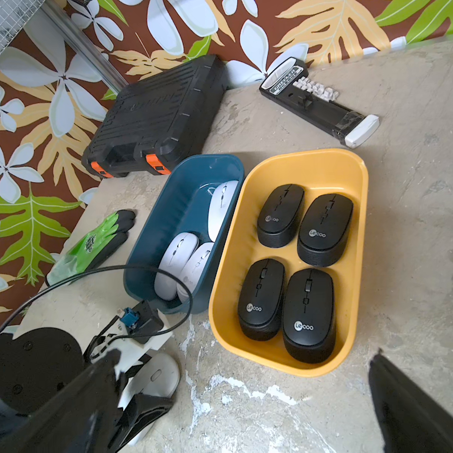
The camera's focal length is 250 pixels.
From the wrist camera, does the yellow tray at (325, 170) show up left or right of the gripper?
1) right
2) left
-> 1
How far apart are the jaw tips and the blue storage box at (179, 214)?
1) 2 inches
2) 8 inches
3) 4 inches
4) 16 inches
-> 4
Measure the gap from the fingertips to the matte white mouse at (222, 199).
1) 20 inches
2) 14 inches
-> 2
